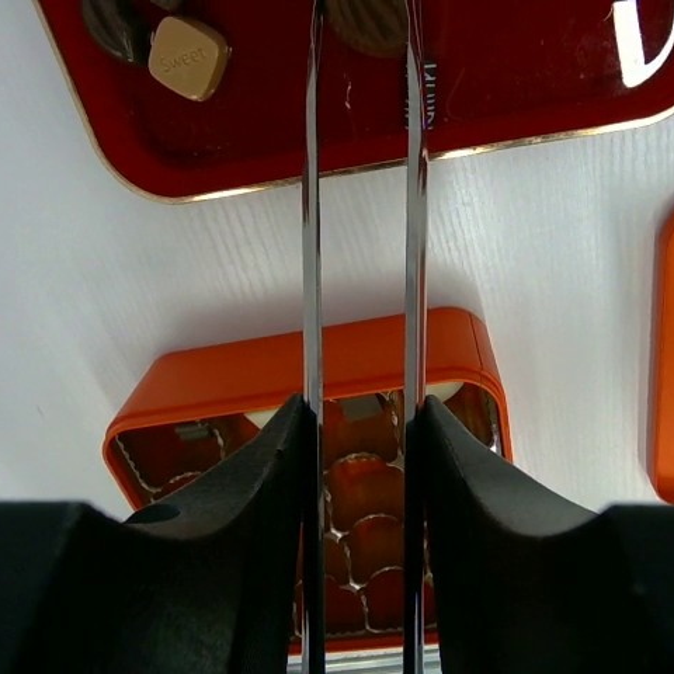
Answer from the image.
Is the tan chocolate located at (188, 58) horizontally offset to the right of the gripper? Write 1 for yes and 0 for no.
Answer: 0
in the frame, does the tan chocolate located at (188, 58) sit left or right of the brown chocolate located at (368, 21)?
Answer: left
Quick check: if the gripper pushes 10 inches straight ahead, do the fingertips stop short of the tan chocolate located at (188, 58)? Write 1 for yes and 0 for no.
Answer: 0
